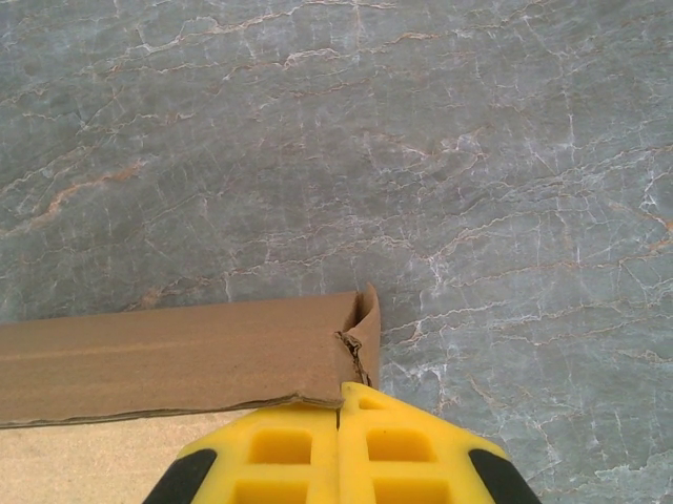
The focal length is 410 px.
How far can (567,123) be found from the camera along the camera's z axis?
275 millimetres

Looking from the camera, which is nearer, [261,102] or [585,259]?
[585,259]

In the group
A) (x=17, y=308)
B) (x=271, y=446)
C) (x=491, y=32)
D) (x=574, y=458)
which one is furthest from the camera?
(x=17, y=308)

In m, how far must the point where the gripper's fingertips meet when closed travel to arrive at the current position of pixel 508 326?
0.206

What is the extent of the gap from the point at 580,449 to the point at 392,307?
0.146 metres

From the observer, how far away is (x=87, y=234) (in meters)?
0.317

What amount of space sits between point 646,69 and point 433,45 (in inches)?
5.55

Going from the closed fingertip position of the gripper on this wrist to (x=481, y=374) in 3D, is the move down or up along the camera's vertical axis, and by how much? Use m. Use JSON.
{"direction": "down", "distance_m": 0.047}

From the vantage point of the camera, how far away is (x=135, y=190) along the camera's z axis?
31.5 cm

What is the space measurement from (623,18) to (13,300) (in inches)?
19.42

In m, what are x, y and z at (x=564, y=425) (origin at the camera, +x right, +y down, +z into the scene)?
(0.141, 0.112, 0.257)

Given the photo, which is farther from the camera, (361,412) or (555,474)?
(555,474)

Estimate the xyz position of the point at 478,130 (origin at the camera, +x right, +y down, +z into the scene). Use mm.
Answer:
(95, -81, 283)

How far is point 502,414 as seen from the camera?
0.862 feet

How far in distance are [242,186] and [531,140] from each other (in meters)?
0.205

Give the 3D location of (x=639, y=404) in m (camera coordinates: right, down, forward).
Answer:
(0.185, 0.097, 0.252)

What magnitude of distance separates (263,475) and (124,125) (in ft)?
1.092

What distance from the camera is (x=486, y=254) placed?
0.899ft

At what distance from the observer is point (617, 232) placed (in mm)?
264

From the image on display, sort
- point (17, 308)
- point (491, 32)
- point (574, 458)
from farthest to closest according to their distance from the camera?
point (17, 308), point (491, 32), point (574, 458)

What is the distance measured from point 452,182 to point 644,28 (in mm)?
163

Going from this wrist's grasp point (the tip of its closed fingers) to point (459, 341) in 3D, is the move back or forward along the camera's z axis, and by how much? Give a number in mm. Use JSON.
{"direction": "forward", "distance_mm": 178}

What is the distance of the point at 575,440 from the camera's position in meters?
0.255

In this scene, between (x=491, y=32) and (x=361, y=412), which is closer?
(x=361, y=412)

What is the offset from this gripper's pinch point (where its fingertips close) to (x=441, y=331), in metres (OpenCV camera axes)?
(0.066, 0.020, 0.180)

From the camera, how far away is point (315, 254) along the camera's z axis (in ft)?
0.952

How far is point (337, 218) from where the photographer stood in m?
0.291
